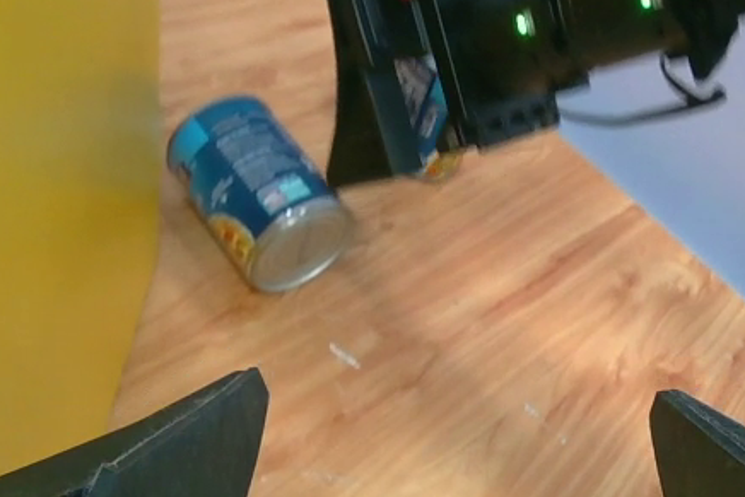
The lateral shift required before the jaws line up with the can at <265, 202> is thirteen centimetres left.
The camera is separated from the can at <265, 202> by forty-two centimetres.
